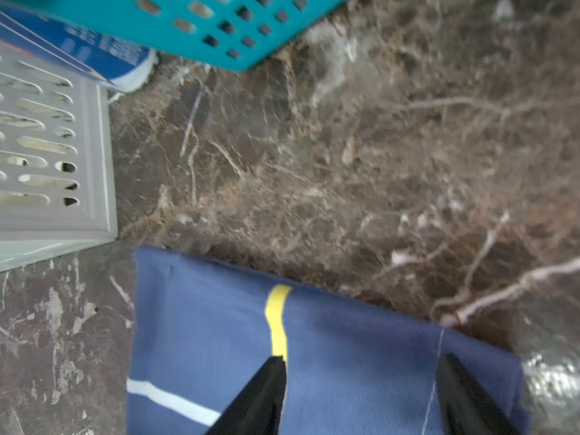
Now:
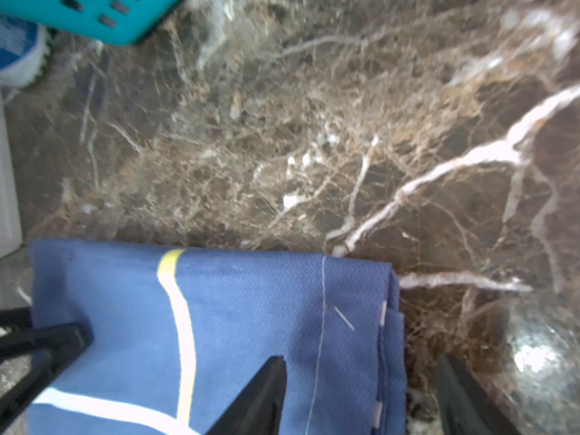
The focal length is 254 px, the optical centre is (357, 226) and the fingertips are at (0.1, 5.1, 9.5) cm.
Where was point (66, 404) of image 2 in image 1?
[160, 399]
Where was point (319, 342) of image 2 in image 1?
[426, 411]
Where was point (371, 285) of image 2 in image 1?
[499, 377]
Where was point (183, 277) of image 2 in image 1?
[291, 319]
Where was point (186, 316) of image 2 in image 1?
[283, 351]
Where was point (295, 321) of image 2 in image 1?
[403, 386]
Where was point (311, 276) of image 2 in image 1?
[426, 347]
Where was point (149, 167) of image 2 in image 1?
[249, 192]
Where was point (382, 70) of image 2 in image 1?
[523, 145]
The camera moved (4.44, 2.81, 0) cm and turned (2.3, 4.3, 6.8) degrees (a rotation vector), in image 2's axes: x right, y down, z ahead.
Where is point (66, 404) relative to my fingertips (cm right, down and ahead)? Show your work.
In image 1: (160, 399)
Lens distortion: small
Without the rotation = (160, 399) rotated by (-2.3, -4.3, -6.8) degrees = (146, 452)
Shift in x = 146 - 66 = 80 px
Pixels from centre = 146 - 357 = -211 px
Depth = (focal length * move right - pixels from centre * move ahead) / shift = (254 * 4.44 - (-211) * 0) / 80 = (1127.76 - 0) / 80 = 1127.76 / 80 = 14.1 cm
Right of the camera: about -16.2 cm
Down from the camera: about 9.2 cm
From the fingertips = (right, down, depth) - fingertips = (-16.2, 9.2, 14.1) - (0.1, 5.1, 9.5) = (-16.3, 4.1, 4.6) cm
Is that point where the fingertips would close? no
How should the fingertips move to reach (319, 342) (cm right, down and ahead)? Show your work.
In image 1: (426, 411)
Lens distortion: small
Without the rotation = (426, 411) rotated by (-2.3, -4.3, -6.8) degrees = (430, 414)
Shift in x = 430 - 319 = 111 px
Pixels from centre = 430 - 357 = 73 px
Depth = (focal length * move right - pixels from centre * move ahead) / shift = (254 * 4.44 - 73 * 0) / 111 = (1127.76 - 0) / 111 = 1127.76 / 111 = 10.2 cm
Right of the camera: about -1.5 cm
Down from the camera: about 4.4 cm
From the fingertips = (right, down, depth) - fingertips = (-1.5, 4.4, 10.2) - (0.1, 5.1, 9.5) = (-1.6, -0.7, 0.7) cm
Is that point where the fingertips would close? maybe
